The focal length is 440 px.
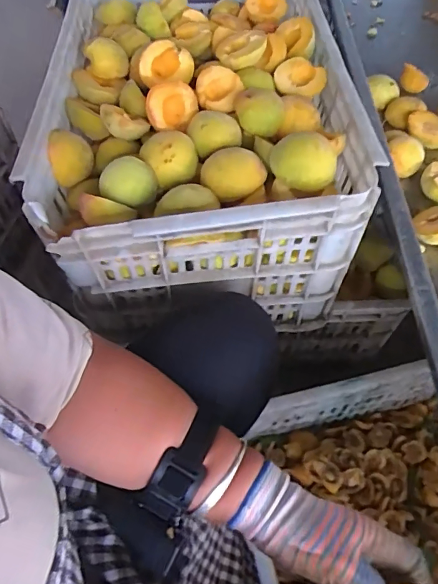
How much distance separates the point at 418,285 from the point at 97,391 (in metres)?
0.336

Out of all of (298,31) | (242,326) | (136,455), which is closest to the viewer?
(136,455)

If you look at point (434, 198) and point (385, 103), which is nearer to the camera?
point (434, 198)

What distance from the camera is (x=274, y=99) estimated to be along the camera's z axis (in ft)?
1.626

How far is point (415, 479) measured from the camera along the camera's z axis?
0.673 m

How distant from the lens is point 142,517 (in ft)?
1.220

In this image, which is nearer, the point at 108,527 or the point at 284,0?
the point at 108,527

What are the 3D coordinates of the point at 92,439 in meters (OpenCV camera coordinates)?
(-0.099, 0.114, 0.362)

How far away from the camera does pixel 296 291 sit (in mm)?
571

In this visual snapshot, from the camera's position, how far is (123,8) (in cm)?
62.7

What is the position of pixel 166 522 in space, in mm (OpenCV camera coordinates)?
(-41, 178, 364)

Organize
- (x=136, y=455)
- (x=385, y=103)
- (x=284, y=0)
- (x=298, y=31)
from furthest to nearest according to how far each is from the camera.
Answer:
(x=385, y=103)
(x=284, y=0)
(x=298, y=31)
(x=136, y=455)

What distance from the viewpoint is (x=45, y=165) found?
17.81 inches

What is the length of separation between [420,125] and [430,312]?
0.349m

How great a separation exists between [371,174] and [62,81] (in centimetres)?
37.2

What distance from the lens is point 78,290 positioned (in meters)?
0.518

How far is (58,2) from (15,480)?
3.290 feet

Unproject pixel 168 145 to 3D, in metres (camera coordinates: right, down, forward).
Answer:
(-0.053, -0.156, 0.457)

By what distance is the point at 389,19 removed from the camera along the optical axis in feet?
2.902

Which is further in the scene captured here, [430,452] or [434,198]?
[430,452]

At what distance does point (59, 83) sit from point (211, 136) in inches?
7.66

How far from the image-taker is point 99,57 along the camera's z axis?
0.548 metres

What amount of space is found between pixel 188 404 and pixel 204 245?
6.11 inches
